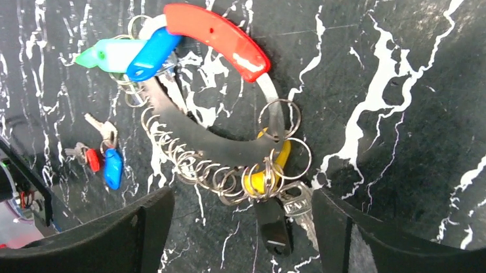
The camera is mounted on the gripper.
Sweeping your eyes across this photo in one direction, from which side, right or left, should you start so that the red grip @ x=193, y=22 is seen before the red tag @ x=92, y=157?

Right.

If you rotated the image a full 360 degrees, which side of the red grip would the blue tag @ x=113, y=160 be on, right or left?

Left.

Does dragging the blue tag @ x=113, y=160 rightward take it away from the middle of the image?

No.

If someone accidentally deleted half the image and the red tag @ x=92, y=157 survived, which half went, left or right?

Right.

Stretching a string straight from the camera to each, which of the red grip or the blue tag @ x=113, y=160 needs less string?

The red grip.

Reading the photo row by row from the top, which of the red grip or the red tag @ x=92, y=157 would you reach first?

The red grip.

